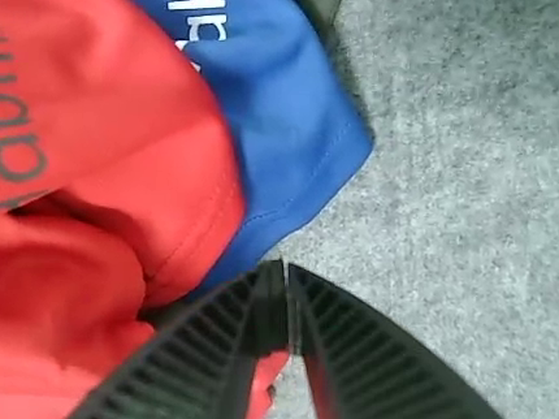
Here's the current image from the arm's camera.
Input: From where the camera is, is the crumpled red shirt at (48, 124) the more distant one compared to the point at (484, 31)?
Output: No.
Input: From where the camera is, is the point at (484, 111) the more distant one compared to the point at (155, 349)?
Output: Yes.
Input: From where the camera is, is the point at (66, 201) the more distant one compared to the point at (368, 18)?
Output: No.
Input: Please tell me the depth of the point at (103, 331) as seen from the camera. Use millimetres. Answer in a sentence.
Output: The z-distance from the camera to the point at (103, 331) is 186 mm.
